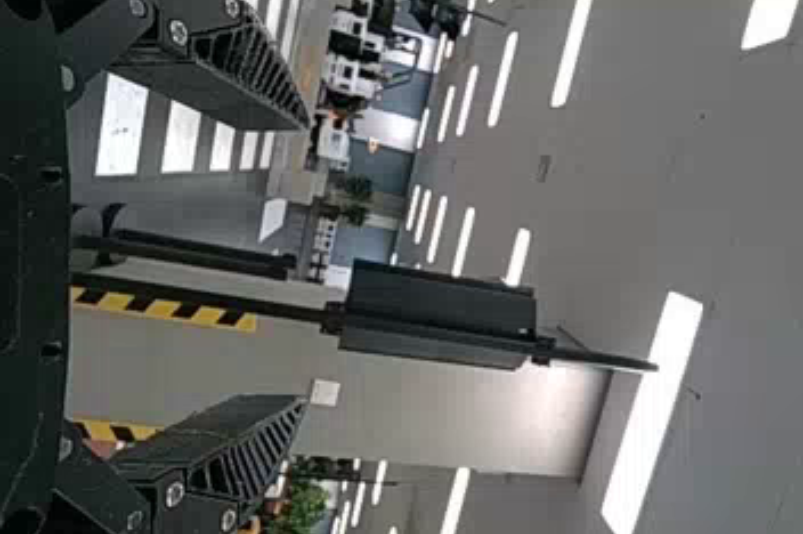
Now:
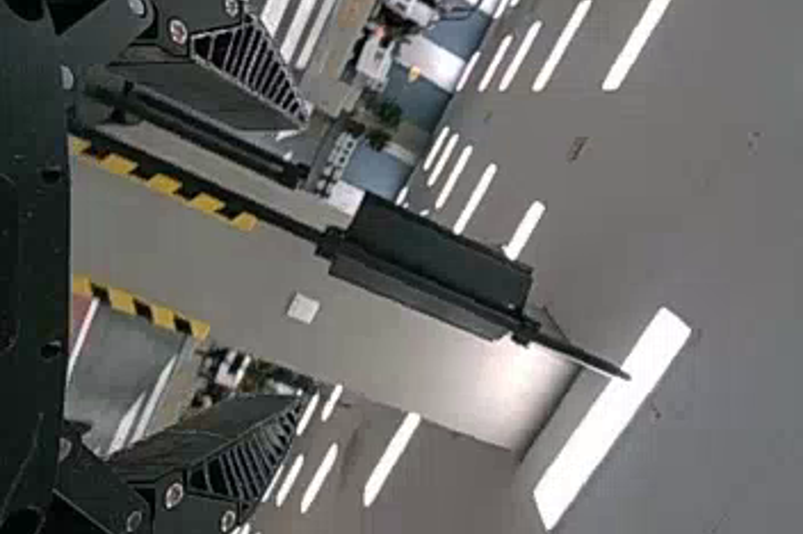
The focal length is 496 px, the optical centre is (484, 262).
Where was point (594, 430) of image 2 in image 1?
[641, 431]
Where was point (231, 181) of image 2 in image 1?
[224, 287]
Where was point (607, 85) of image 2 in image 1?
[555, 102]
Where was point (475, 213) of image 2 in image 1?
[466, 257]
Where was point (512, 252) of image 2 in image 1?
[511, 281]
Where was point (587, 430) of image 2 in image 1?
[634, 433]
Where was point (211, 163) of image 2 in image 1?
[201, 277]
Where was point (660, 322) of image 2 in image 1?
[672, 306]
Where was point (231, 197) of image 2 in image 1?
[228, 300]
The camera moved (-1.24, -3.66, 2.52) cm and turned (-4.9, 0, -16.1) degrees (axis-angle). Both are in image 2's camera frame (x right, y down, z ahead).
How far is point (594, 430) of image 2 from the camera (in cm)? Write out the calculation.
Match in image 1: (641, 431)
Lens distortion: small
Corrected for the turn = (641, 431) rotated by (4.9, 0, 16.1) degrees = (591, 421)
Shift in y = 421 − 430 = -9 px, too small to triangulate
Depth ≈ 249.7 cm
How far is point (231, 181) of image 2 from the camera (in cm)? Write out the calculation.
Match in image 1: (224, 287)
Lens distortion: small
Corrected for the turn = (224, 287) rotated by (4.9, 0, 16.1) degrees = (232, 172)
Shift in y = 172 − 181 = -9 px, too small to triangulate
Depth ≈ 226.0 cm
